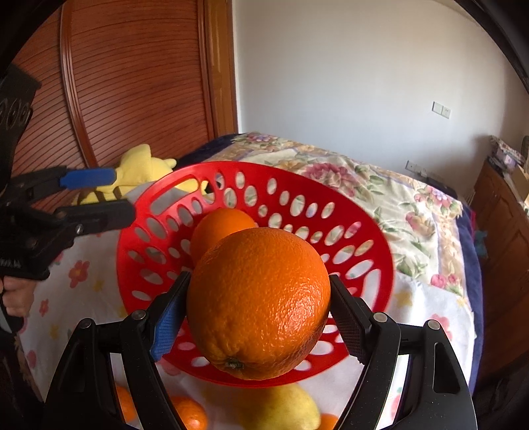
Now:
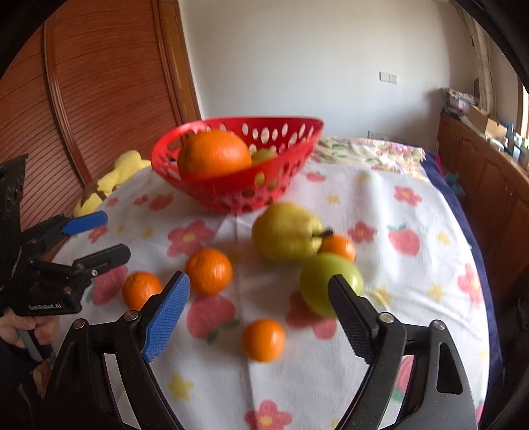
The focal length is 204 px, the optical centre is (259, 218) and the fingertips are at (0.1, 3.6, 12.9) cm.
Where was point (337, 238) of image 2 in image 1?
[332, 417]
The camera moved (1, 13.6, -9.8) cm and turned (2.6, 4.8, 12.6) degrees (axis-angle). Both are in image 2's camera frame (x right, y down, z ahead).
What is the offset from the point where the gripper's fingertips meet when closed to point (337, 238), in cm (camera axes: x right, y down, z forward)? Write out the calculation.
In image 1: (332, 417)
Lens distortion: too large to triangulate
Estimated depth ~ 18.4 cm
Right of the camera ~ 7.5 cm
Down from the camera ~ 1.9 cm
From the fingertips = (right, down, depth) - fingertips = (7.5, 1.9, 18.4) - (0.1, 3.6, 12.9) = (7.4, -1.7, 5.5) cm
Between the fingers? no
